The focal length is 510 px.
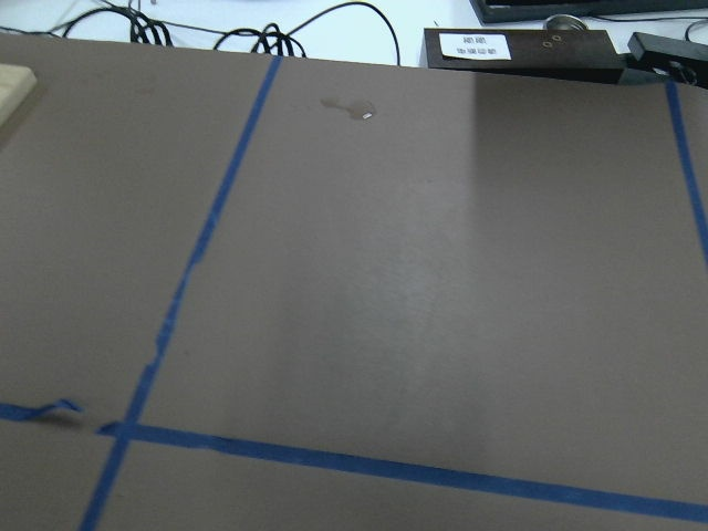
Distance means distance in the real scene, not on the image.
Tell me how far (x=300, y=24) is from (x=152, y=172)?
417mm

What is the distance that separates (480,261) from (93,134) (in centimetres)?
37.0

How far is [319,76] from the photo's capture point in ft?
1.721

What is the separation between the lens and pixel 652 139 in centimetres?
47.6

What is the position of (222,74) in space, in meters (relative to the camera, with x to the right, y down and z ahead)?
(-0.136, -0.195, 0.526)

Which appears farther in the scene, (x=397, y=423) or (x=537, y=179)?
(x=537, y=179)

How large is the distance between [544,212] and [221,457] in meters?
0.311

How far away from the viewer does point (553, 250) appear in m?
0.406

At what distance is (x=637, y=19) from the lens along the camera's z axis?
74.3 cm

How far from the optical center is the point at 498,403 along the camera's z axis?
33.8cm

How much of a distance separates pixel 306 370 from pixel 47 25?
0.724 meters

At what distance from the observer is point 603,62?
1.933 feet

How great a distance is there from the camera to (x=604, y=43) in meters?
0.618

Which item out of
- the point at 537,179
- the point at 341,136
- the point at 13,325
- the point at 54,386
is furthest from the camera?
the point at 341,136

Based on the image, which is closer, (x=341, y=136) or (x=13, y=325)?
(x=13, y=325)

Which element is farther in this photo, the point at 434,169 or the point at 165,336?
the point at 434,169

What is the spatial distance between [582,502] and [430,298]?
16.1 cm

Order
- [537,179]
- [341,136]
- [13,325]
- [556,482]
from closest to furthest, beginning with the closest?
[556,482]
[13,325]
[537,179]
[341,136]

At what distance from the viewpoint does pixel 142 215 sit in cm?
42.4

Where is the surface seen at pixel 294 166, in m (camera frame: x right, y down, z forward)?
(-0.054, -0.087, 0.455)

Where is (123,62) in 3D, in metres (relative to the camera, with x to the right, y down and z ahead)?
(-0.243, -0.211, 0.535)

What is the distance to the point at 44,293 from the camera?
1.254 ft

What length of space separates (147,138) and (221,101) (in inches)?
3.18
